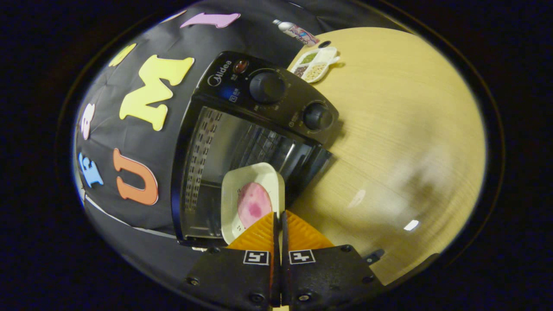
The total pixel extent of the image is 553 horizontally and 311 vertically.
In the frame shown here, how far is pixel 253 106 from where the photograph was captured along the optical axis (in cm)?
12.2

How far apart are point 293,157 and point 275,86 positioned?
0.448 ft

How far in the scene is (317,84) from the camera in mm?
266

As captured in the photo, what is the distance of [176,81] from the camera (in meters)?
0.331

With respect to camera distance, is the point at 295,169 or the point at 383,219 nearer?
the point at 383,219

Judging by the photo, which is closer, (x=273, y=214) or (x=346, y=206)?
(x=273, y=214)

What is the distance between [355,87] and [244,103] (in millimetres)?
204

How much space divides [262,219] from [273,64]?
0.175m

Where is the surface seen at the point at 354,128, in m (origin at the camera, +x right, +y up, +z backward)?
(0.118, 0.053, -0.183)

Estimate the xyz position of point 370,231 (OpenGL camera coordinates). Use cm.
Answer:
(13.2, -11.6, -13.4)

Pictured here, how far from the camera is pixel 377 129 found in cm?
15.0

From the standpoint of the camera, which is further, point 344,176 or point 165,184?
point 165,184

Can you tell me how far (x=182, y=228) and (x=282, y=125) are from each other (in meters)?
0.253

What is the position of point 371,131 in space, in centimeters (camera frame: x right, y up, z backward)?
(13.3, 4.3, -15.8)

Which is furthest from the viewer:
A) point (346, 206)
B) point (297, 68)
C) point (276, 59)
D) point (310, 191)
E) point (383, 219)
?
point (276, 59)

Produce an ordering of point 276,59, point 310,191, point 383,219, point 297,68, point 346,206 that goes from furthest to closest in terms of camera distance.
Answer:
1. point 276,59
2. point 297,68
3. point 310,191
4. point 346,206
5. point 383,219

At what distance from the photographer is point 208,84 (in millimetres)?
92

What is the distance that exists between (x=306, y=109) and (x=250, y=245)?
0.528ft

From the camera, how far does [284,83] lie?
117 mm

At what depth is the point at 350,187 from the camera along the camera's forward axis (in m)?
0.183

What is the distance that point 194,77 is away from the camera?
356 mm

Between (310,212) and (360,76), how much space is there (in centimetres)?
30.5

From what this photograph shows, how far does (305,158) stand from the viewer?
0.681ft
